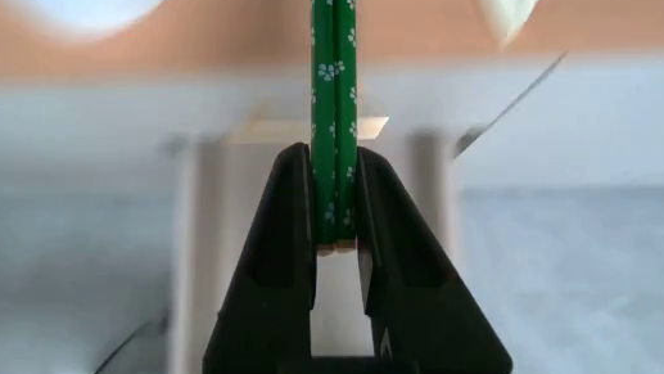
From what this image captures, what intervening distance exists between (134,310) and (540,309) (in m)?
0.96

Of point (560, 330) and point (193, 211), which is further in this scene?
point (560, 330)

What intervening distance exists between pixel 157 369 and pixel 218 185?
26.95 inches

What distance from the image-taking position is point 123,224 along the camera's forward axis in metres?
1.06

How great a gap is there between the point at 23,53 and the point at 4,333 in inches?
42.93

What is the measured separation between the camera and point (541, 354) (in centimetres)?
96.6

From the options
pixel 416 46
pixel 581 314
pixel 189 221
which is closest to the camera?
pixel 416 46

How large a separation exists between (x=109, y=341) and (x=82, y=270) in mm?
195

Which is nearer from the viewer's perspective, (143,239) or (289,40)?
(289,40)

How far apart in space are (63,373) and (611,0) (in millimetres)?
1287

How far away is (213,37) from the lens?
29.7 cm

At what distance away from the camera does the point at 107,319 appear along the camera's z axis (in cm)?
103.2

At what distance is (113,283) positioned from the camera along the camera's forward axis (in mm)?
1043

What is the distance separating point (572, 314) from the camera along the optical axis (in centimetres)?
96.3

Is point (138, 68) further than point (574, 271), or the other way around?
point (574, 271)

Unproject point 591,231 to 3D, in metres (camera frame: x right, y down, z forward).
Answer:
(0.572, 0.099, 0.972)

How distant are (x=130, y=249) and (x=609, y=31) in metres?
1.07

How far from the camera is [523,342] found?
0.97m

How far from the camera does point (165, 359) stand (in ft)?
3.28

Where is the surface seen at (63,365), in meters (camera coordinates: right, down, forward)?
(-0.683, 0.456, 1.029)

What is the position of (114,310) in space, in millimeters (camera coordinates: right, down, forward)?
(-551, 314, 1033)

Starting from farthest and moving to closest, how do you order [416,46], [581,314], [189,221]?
[581,314] → [189,221] → [416,46]

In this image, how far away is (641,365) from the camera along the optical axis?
3.130 ft
